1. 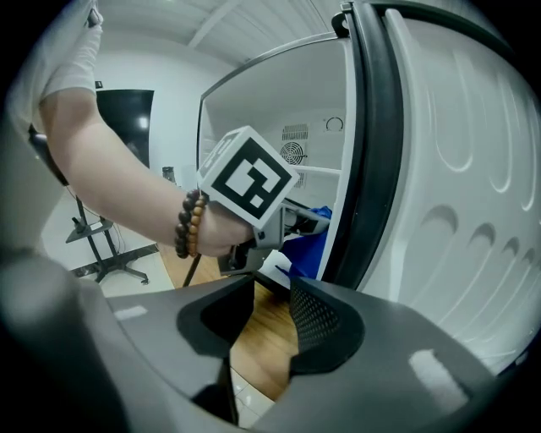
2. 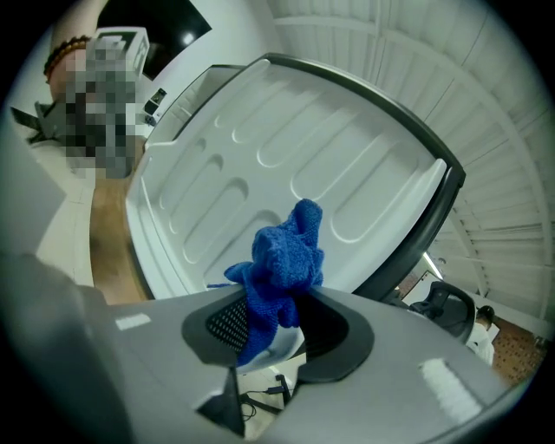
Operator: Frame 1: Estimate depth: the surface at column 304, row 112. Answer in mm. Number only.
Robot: 315
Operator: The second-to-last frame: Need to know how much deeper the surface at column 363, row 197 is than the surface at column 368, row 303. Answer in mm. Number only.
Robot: 44
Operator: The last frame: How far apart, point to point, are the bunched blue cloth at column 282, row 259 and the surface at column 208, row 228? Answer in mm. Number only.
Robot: 135
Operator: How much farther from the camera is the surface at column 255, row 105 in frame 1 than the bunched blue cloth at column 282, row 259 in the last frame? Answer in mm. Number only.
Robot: 236
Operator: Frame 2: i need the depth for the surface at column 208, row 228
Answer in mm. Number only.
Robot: 165
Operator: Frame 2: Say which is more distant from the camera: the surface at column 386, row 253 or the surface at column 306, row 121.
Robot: surface at column 306, row 121
